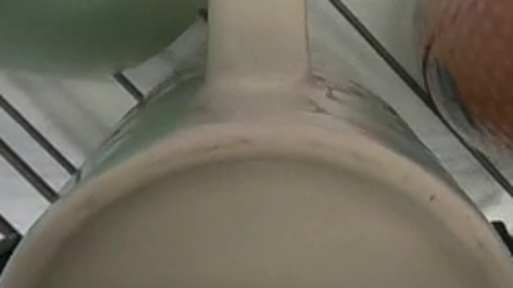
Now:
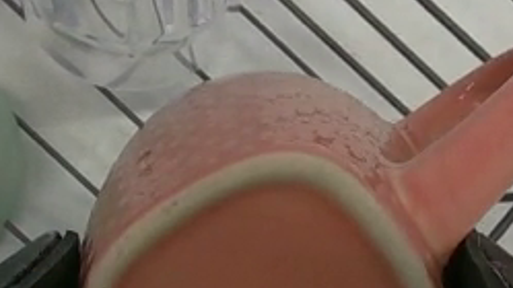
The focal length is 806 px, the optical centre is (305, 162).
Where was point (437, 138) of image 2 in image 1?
moved
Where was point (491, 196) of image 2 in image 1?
moved
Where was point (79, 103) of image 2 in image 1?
out of view
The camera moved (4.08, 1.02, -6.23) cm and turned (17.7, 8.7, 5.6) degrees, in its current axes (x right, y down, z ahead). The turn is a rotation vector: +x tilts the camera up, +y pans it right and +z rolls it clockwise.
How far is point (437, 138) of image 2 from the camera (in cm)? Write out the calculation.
In image 1: it moved, so can't triangulate
Estimated depth ~ 14.0 cm
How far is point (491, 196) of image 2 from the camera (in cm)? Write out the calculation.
In image 1: it moved, so can't triangulate
Estimated depth ~ 13.9 cm
